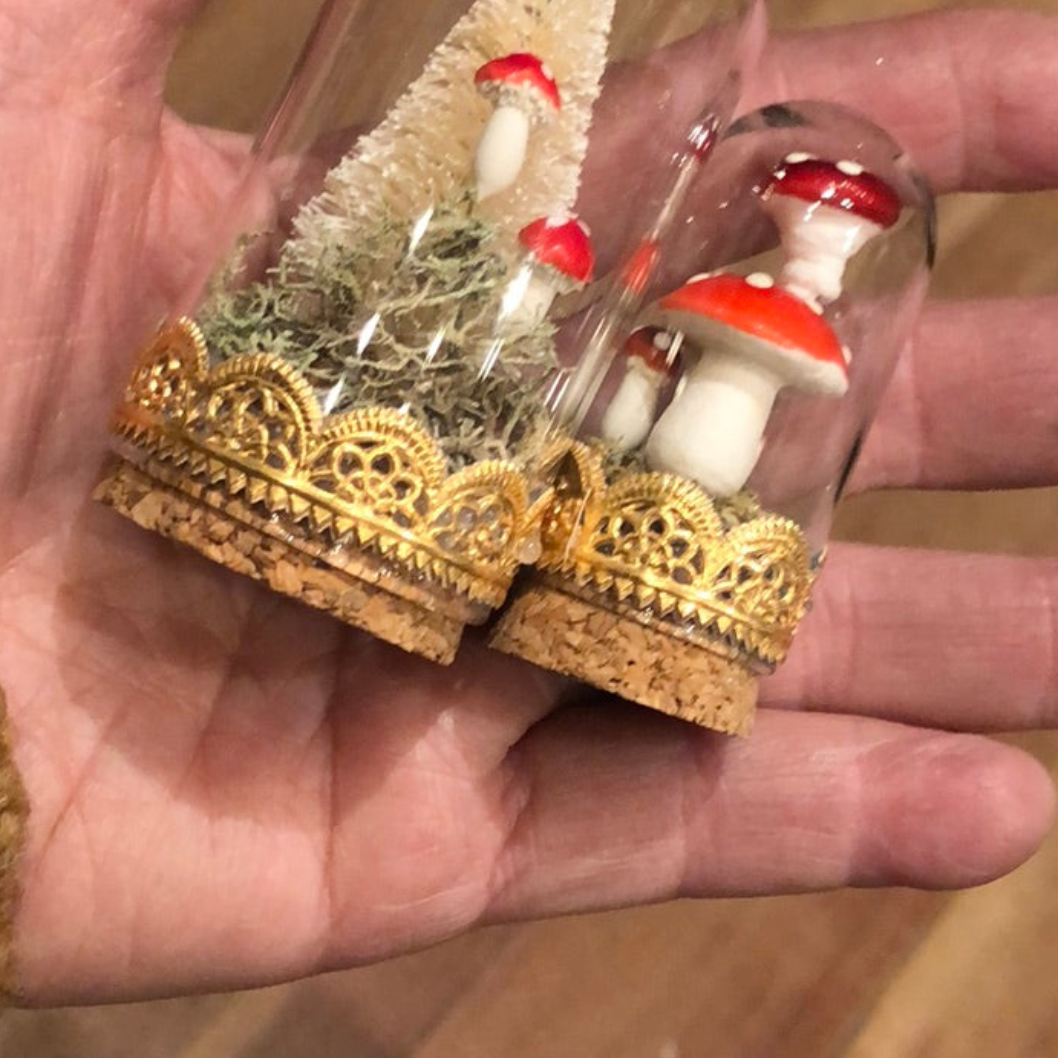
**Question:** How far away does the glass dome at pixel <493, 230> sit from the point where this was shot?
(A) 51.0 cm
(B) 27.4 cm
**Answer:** (B) 27.4 cm

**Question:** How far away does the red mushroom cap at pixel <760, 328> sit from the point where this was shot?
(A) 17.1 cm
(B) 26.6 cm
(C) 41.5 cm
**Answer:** (B) 26.6 cm

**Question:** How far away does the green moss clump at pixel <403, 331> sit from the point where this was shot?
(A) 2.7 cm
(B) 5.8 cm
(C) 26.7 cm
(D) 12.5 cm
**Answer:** (C) 26.7 cm

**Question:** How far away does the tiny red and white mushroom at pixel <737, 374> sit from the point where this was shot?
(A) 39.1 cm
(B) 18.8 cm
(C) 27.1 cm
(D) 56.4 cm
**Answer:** (C) 27.1 cm

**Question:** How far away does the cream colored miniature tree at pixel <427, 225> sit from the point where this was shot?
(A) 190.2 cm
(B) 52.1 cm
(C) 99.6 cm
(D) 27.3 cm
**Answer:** (D) 27.3 cm

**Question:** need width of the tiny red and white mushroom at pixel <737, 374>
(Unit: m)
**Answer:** 0.020 m

